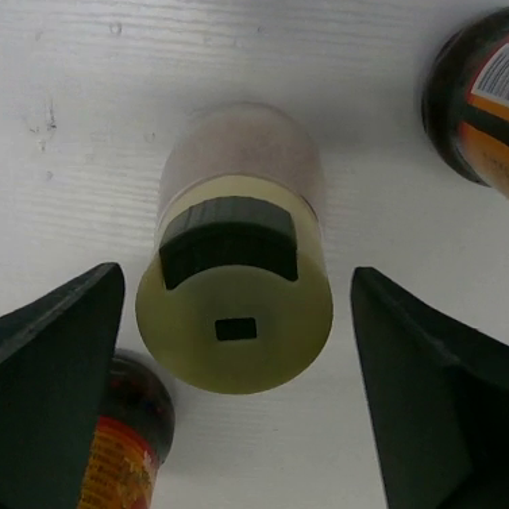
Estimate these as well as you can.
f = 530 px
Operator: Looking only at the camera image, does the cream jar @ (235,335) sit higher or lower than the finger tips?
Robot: lower
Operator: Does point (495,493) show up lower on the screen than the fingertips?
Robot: yes
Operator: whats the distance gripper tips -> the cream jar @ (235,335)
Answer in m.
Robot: 0.026 meters
